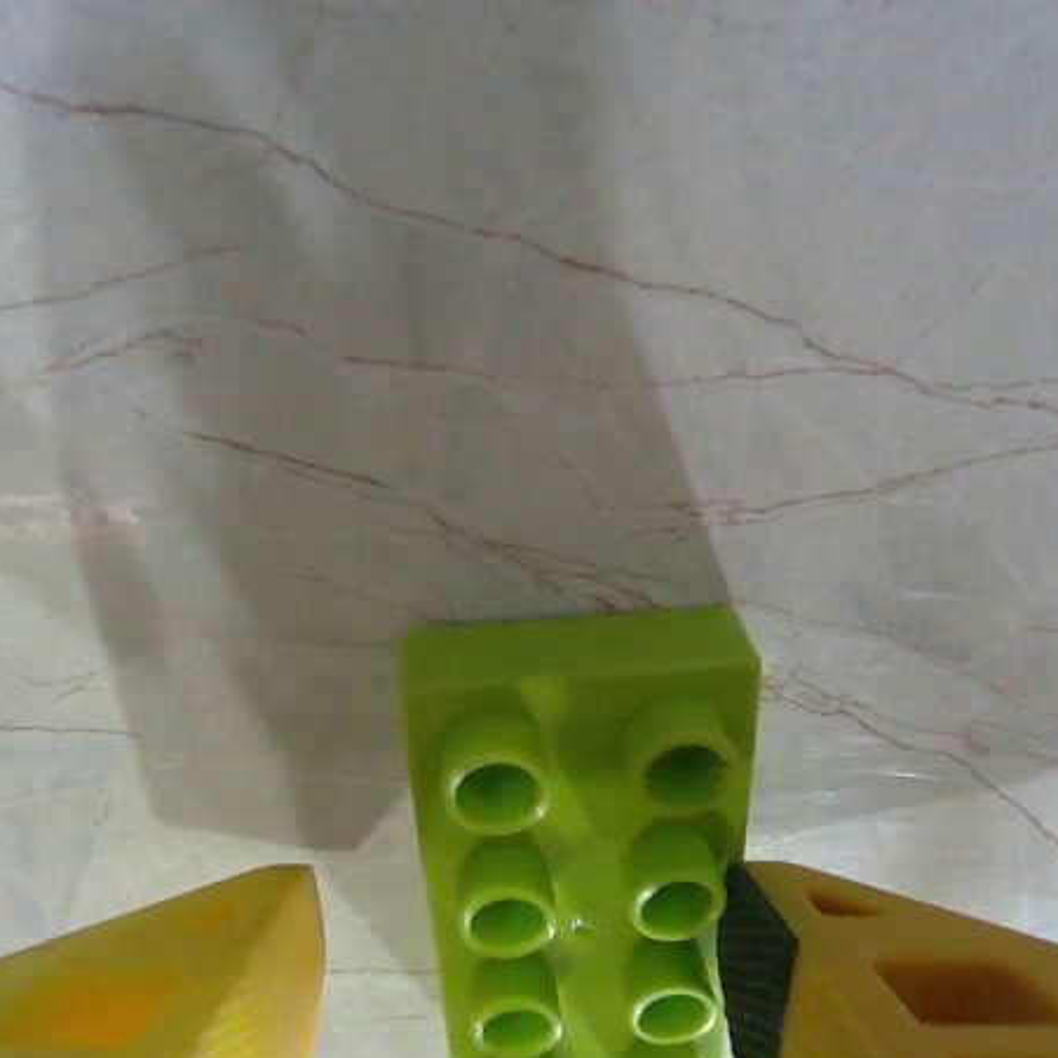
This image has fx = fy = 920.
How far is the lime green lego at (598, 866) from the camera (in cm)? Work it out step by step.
True size ≈ 2.8 cm
Opposite edges: (425, 866), (723, 866)
Size in the image = 723 − 425 = 298 px
Distance from the camera = focal length × true size / size in the image = 920 × 2.8 / 298 = 8.6 cm
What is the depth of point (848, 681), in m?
0.092
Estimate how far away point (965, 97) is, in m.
0.066
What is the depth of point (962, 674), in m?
0.092
